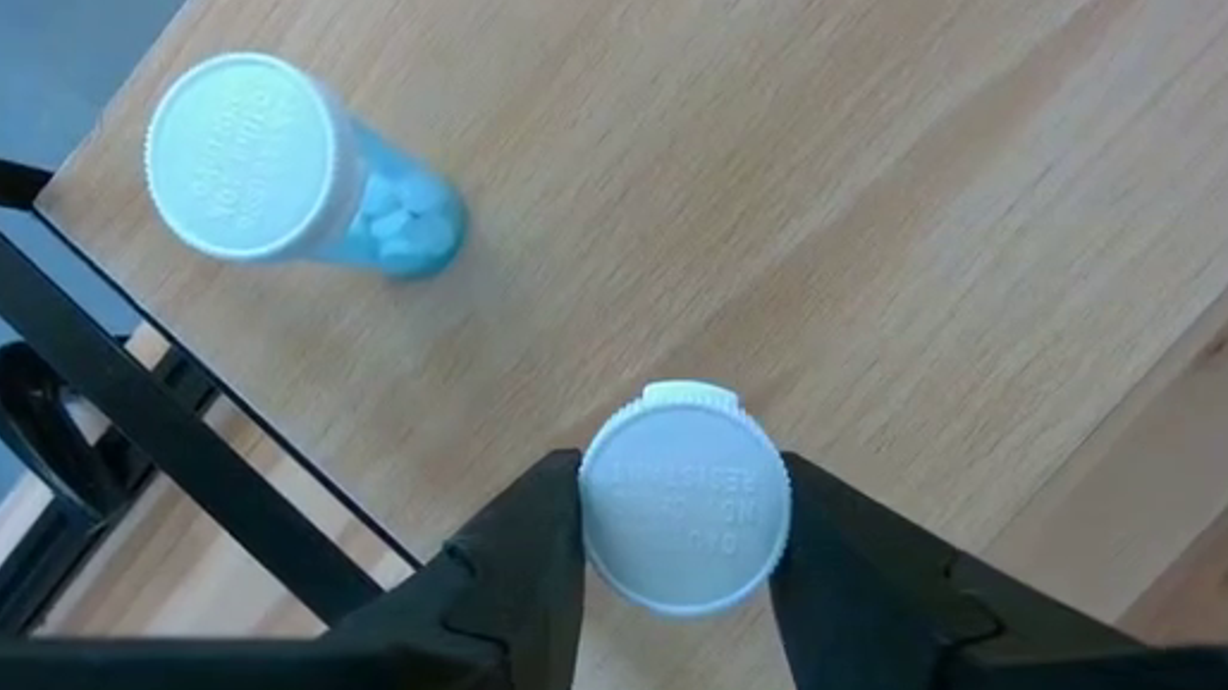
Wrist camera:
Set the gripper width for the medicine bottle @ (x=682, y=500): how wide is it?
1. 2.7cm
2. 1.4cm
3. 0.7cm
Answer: 1
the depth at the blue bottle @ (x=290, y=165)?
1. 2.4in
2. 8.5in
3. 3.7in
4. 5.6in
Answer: 3
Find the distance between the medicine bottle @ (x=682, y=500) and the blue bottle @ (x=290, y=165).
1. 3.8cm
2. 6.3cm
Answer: 2
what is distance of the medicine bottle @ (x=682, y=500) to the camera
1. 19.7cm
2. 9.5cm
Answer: 2
